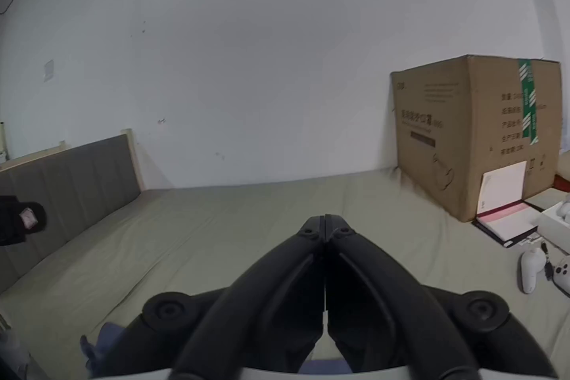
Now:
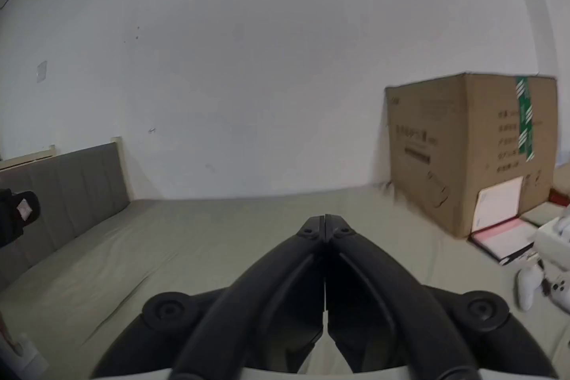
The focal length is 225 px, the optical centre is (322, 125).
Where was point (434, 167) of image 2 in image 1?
[439, 150]
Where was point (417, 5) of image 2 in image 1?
out of view
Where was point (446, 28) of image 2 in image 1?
[450, 13]
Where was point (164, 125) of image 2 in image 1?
[172, 115]
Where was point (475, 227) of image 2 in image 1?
[479, 210]
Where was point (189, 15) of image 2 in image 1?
[193, 7]
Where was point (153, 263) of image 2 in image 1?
[164, 249]
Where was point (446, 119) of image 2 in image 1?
[450, 102]
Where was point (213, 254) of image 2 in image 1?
[223, 238]
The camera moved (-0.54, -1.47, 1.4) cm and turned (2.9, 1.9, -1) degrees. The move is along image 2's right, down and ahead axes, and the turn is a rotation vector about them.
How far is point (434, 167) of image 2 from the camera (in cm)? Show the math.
Match in image 1: (439, 150)
Lens distortion: too large to triangulate
Depth ≈ 69.9 cm
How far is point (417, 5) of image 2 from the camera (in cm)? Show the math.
Match in image 1: out of view, so can't triangulate
Depth ≈ 108.2 cm
